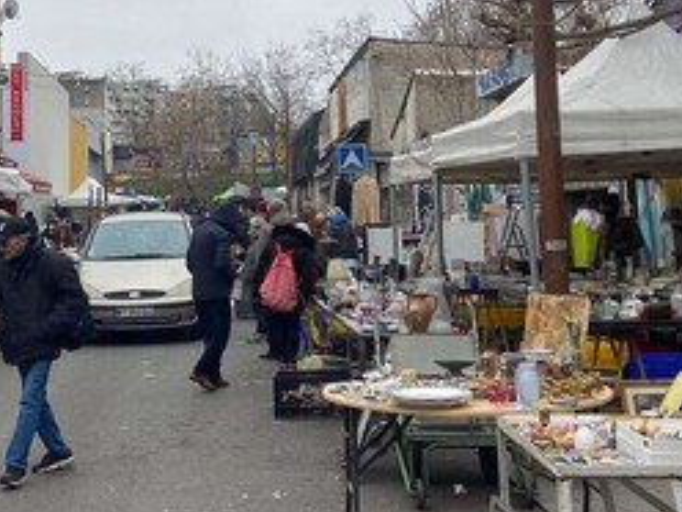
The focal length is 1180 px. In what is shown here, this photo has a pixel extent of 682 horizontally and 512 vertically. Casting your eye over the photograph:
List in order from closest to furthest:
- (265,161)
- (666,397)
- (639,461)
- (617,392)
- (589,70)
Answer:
(639,461) → (666,397) → (617,392) → (589,70) → (265,161)

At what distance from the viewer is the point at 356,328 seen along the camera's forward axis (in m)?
9.70

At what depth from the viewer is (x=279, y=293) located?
1238 cm

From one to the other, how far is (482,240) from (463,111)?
1149cm

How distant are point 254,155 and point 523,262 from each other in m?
49.1

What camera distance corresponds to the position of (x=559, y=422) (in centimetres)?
508

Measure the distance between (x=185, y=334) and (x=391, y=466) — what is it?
8.65 meters

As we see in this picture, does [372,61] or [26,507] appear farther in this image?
[372,61]

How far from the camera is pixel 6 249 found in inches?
303

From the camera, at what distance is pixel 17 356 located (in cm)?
761

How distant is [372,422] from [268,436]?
2172 millimetres

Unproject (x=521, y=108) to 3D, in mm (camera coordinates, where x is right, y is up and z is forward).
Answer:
(1426, 1187, 9674)

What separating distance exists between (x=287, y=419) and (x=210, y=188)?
2222 inches

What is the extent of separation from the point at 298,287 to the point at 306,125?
137ft

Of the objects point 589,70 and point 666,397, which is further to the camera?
point 589,70

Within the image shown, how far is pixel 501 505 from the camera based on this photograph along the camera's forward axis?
17.5 ft

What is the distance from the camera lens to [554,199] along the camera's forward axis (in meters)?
8.86

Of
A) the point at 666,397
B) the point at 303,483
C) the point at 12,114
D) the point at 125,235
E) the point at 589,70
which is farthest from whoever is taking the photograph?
the point at 12,114

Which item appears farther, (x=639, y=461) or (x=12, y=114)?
(x=12, y=114)

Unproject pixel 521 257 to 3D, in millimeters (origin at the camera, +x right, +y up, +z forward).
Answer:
(2401, 2, 16507)

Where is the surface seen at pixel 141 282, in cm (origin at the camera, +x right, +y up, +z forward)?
(-271, -36, 1591)

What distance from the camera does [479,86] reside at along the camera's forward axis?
1941 cm

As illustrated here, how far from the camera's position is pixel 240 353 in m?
15.4
